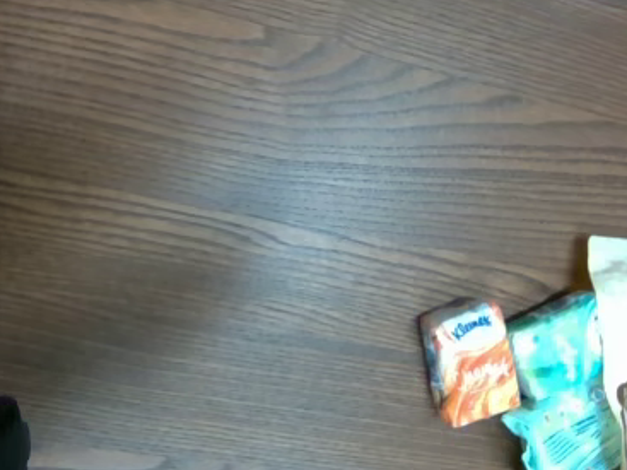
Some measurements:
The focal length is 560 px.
From where this photo was taken, how far away is point (224, 170) in millimeters? Digits only.
356

Depth to point (62, 135), please. Give it in millimeters. Digits only.
334

What's the depth of point (294, 147) in this frame in millimeters? Digits only.
365

Checking: how far is point (439, 202) from my camera right now in millimeters? Digits only.
388

Find the real distance, not the image one, between point (327, 380) and point (615, 467). Give it in millimeters. Digits only.
213

